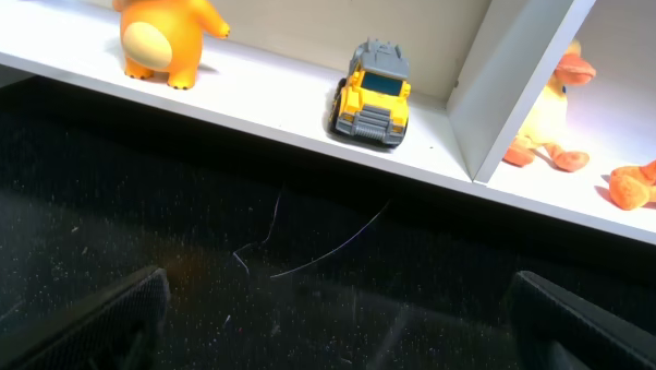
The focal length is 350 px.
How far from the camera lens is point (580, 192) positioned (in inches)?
13.35

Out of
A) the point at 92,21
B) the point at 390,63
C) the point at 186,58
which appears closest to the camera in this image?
the point at 390,63

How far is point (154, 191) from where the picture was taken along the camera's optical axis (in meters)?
0.336

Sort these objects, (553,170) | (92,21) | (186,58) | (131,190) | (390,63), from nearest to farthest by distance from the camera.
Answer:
(390,63)
(186,58)
(131,190)
(553,170)
(92,21)

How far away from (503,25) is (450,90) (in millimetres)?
124

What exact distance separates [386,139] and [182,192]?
0.204 metres

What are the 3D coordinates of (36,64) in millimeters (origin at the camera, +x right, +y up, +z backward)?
(-256, 105, -298)

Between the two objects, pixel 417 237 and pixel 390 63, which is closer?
pixel 390 63

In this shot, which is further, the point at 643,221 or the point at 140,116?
the point at 140,116

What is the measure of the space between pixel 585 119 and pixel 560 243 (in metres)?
0.144

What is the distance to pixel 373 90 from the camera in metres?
0.283

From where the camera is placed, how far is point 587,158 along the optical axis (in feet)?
1.198

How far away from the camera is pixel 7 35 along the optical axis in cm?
32.2

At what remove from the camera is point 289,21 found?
1.413ft

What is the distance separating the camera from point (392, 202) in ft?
1.363

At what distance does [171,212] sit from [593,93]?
44.6 centimetres

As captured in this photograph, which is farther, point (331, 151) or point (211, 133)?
point (211, 133)

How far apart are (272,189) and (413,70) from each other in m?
0.230

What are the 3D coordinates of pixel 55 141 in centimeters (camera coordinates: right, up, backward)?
(-28.8, 4.6, -35.9)

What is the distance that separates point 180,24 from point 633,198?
429 mm

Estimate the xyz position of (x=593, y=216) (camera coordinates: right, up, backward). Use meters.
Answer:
(0.229, -0.027, -0.311)

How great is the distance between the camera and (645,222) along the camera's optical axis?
1.046 feet

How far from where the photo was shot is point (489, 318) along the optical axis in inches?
12.06
